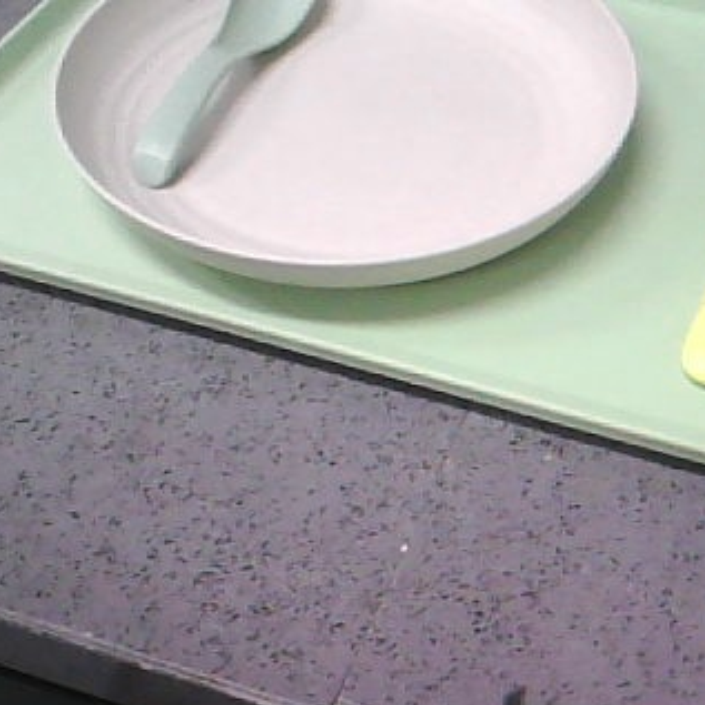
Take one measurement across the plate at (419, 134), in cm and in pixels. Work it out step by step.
Physical size ≈ 20.6 cm
Opposite edges: (65, 143), (621, 143)
Size in pixels = 621 - 65 = 556 px
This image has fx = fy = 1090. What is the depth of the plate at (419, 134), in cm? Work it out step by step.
Depth = focal length * physical size / size in pixels = 1090 * 20.6 / 556 = 40.4 cm
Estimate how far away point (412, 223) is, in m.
0.42
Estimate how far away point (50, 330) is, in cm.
39.0
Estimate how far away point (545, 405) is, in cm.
35.6
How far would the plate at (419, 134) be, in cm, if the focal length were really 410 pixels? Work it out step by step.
Depth = focal length * physical size / size in pixels = 410 * 20.6 / 556 = 15.2 cm
